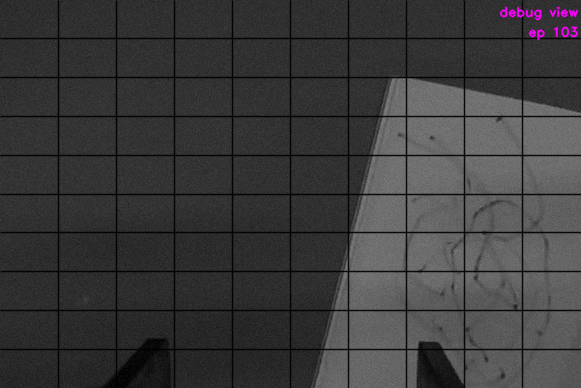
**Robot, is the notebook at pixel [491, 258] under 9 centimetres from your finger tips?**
No.

